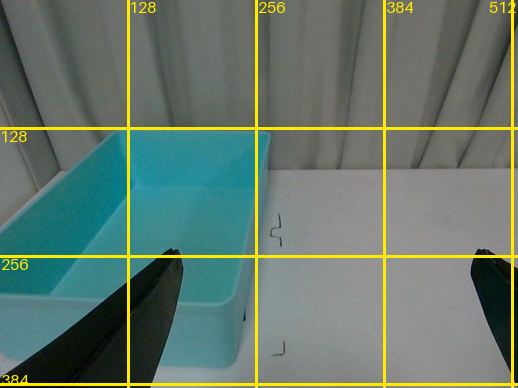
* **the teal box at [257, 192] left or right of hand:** Left.
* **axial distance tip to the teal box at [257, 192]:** 267 millimeters.
